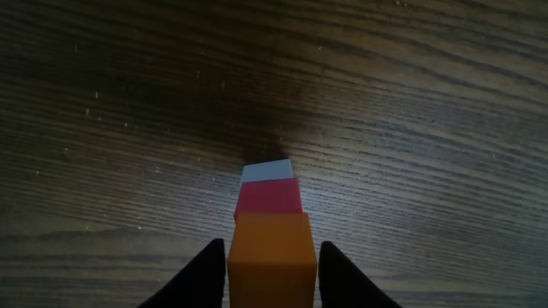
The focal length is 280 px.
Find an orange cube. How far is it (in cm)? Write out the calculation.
Position in the image: (272, 264)
Edge pixels: (228, 260), (315, 260)
Size in the image = 315 - 228 = 87 px
Actual size ≈ 2.5 cm
Distance from the camera = focal length · actual size / size in the image = 280 · 2.5 / 87 = 8.0 cm
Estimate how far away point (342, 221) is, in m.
0.163
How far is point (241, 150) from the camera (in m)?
0.149
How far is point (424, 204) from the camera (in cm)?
15.8
